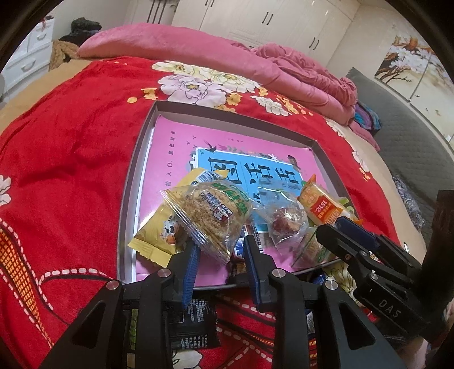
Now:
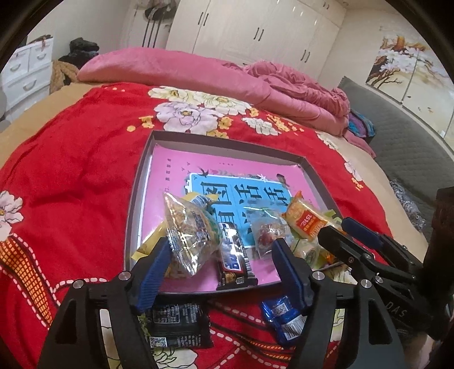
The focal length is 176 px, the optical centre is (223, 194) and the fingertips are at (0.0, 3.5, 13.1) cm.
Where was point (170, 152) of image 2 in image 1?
[174, 124]
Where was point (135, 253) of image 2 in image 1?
[133, 239]
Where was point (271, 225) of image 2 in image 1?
[287, 209]
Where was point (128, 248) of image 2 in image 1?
[123, 232]
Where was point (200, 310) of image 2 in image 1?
[207, 307]
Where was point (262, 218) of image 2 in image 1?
[277, 201]
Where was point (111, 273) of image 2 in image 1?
[104, 262]
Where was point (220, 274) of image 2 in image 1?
[230, 263]
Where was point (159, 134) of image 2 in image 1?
[163, 105]
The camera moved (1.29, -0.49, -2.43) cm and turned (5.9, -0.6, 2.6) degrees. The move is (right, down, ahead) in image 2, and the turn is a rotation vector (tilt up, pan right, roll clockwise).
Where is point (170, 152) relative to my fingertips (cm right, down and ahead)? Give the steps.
In image 1: (174, 124)
Lens distortion: small
With the camera's turn undone = (174, 124) rotated by (-5.9, 0.6, -2.6) degrees = (175, 147)
Parallax in x = 175 - 170 = 5 px, too small to triangulate
Depth by eye ≈ 25.6 cm
Right of the camera ≈ -8.2 cm
Down from the camera ≈ -6.5 cm
Offset = (right, down, depth) - fingertips = (-8.2, -6.5, 25.6) - (0.0, 3.5, 13.1) = (-8.2, -10.0, 12.5) cm
Is that point where the fingertips would close? no
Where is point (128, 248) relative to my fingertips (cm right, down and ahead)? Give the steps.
In image 1: (123, 232)
Lens distortion: too large to triangulate
Depth by eye ≈ 12.9 cm
Right of the camera ≈ -8.1 cm
Down from the camera ≈ 4.6 cm
Offset = (right, down, depth) - fingertips = (-8.1, 4.6, 12.9) - (0.0, 3.5, 13.1) = (-8.1, 1.1, -0.2) cm
Is that point where the fingertips would close? no
